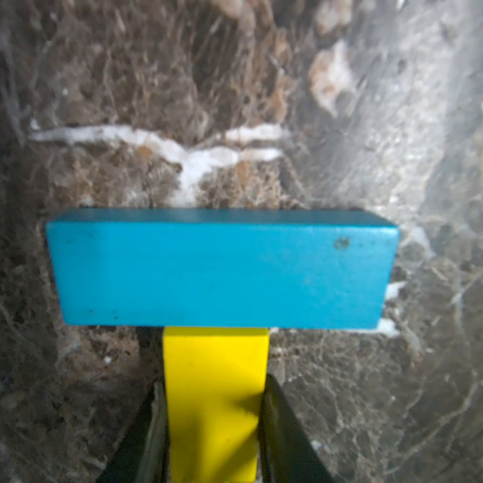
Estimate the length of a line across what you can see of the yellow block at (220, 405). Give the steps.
Actual size ≈ 2.8 cm
Edge pixels: (167, 405), (260, 405)
Size in the image = 260 − 167 = 93 px
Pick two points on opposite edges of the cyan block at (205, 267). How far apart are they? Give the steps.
Actual size ≈ 8.7 cm
Edge pixels: (53, 265), (390, 270)
Size in the image = √((390 − 53)² + (270 − 265)²) = 337 px
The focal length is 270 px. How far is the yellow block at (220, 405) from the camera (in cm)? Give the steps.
Distance = focal length × actual size / size in the image = 270 × 2.8 / 93 = 8.1 cm
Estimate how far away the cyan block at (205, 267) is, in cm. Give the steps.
Distance = focal length × actual size / size in the image = 270 × 8.7 / 337 = 7.0 cm
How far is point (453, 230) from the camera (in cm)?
8.2
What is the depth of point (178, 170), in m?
0.078
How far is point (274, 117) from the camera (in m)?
0.073
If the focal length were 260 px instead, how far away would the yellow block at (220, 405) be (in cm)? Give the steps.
Distance = focal length × actual size / size in the image = 260 × 2.8 / 93 = 7.8 cm
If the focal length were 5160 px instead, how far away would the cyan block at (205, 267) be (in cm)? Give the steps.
Distance = focal length × actual size / size in the image = 5160 × 8.7 / 337 = 133.2 cm
